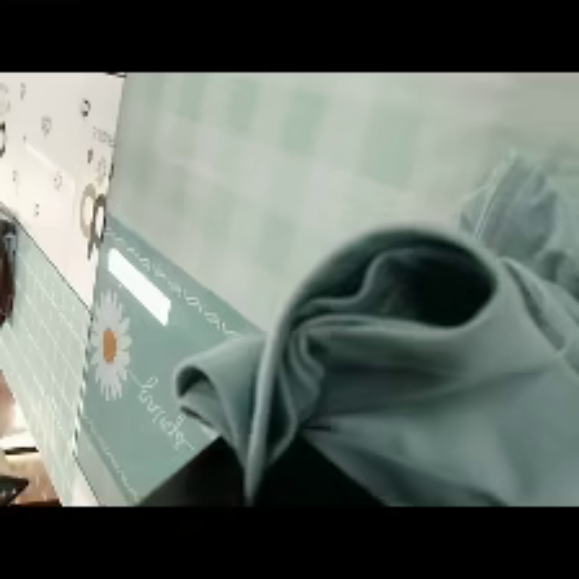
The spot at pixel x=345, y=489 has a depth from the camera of 136mm.
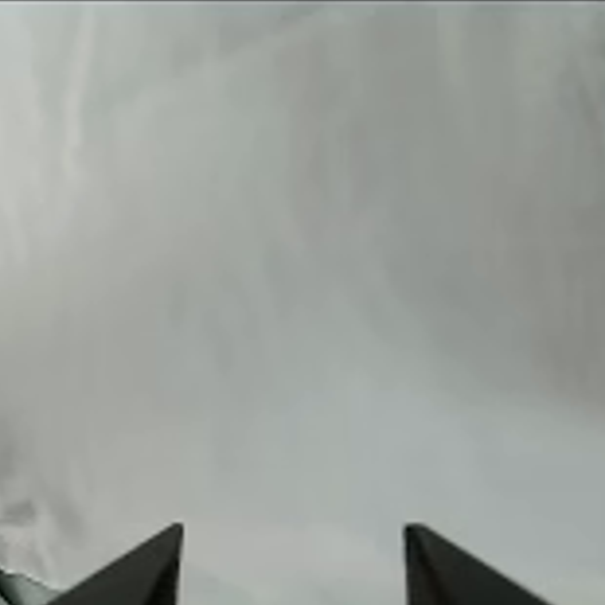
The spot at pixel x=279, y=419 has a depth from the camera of 266mm.
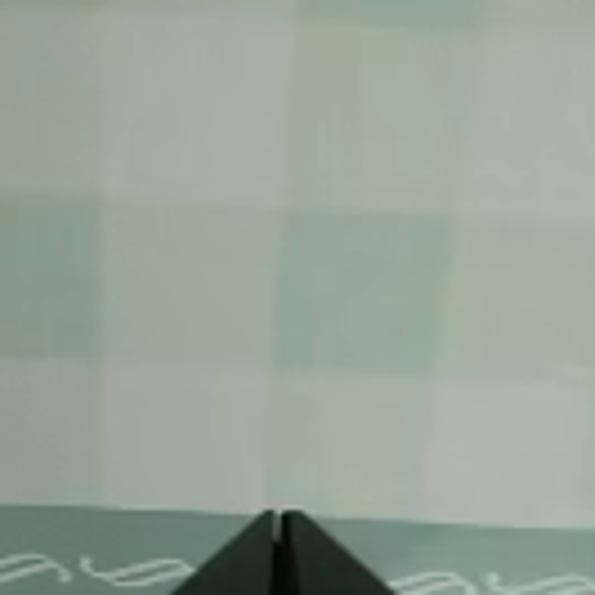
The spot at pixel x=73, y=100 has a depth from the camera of 236mm.
